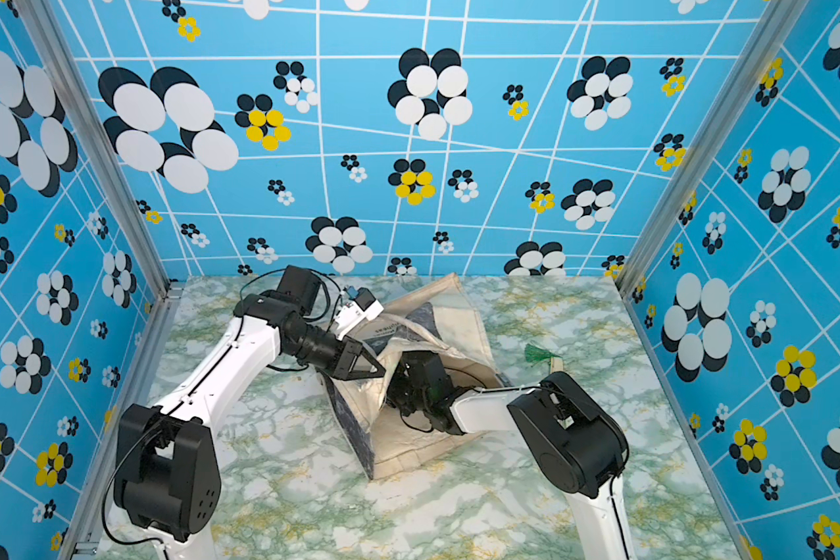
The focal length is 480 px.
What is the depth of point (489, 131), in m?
0.966
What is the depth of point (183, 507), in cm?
48.1
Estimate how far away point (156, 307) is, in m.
1.251
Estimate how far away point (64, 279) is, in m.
0.885
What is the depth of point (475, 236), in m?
1.164
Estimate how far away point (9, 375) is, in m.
0.749
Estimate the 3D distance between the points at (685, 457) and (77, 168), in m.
1.293
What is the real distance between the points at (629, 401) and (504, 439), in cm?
29.1
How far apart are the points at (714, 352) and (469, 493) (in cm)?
57.0
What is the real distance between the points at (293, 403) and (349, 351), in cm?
33.9
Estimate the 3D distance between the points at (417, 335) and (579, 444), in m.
0.336
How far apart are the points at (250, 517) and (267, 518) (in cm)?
3.1
